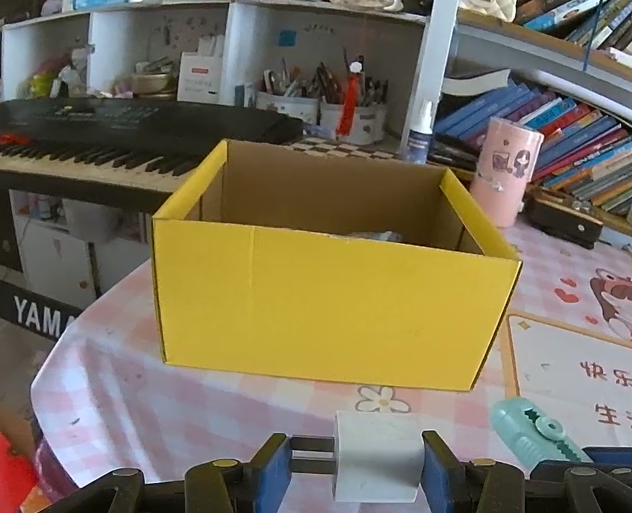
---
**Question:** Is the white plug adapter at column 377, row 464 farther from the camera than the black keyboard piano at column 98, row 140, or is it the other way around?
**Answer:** I think the black keyboard piano.

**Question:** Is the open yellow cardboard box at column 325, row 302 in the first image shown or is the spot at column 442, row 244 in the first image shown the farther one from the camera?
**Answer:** I think the spot at column 442, row 244 in the first image shown.

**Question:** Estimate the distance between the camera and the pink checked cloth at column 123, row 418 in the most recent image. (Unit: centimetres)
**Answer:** Approximately 37.6 cm.

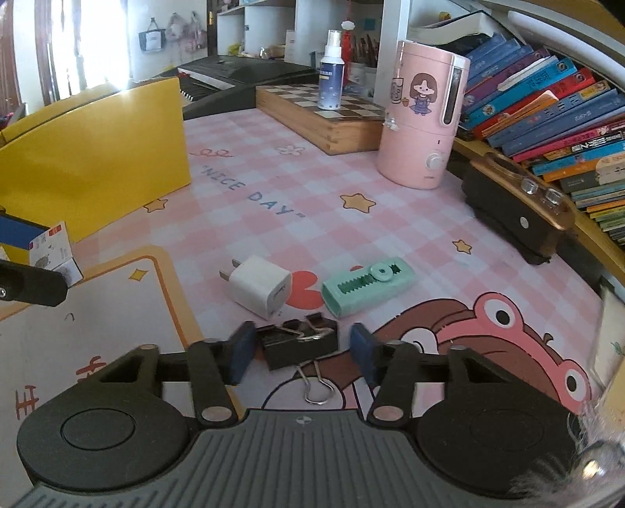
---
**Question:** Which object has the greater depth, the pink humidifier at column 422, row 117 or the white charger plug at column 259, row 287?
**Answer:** The pink humidifier is the more distant one.

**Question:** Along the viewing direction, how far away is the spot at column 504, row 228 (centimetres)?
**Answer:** The depth is 24.3 cm.

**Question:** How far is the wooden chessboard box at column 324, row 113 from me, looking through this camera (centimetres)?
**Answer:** I'd say 34.9 cm.

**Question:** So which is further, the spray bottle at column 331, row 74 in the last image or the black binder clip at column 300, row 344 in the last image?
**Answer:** The spray bottle is more distant.

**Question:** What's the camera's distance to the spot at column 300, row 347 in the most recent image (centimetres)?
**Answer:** Around 14.4 cm.

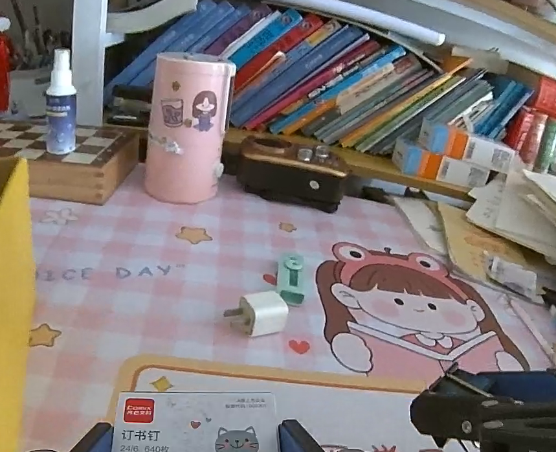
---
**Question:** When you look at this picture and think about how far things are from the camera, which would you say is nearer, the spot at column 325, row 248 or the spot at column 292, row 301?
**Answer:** Should be the spot at column 292, row 301.

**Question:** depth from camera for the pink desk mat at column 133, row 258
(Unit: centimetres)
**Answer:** 41.4 cm.

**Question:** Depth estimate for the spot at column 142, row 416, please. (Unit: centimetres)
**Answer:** Around 13.4 cm.

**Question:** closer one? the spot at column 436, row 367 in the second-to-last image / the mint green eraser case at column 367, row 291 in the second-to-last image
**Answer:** That would be the spot at column 436, row 367 in the second-to-last image.

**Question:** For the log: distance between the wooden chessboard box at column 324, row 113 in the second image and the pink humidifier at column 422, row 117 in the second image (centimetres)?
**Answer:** Somewhere around 14.3 cm.

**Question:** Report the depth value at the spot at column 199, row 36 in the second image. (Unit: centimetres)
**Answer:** About 180.9 cm from the camera.

